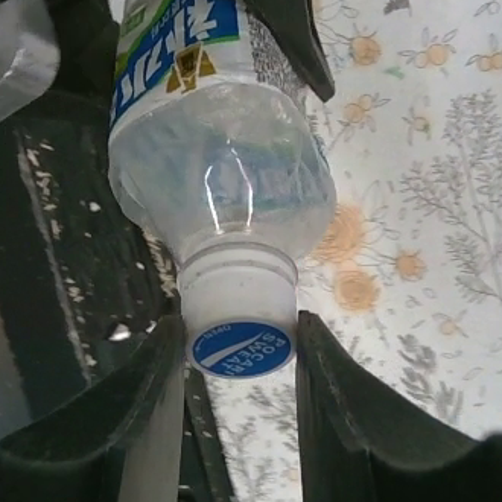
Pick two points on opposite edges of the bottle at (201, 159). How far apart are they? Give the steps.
Real span ≈ 6.1 cm
Edges: (118, 197), (304, 114)
Span in pixels = sqrt((304 - 118)^2 + (197 - 114)^2) = 204 px
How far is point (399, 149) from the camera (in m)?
0.378
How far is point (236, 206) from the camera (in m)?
0.156
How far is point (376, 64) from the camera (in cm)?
37.4
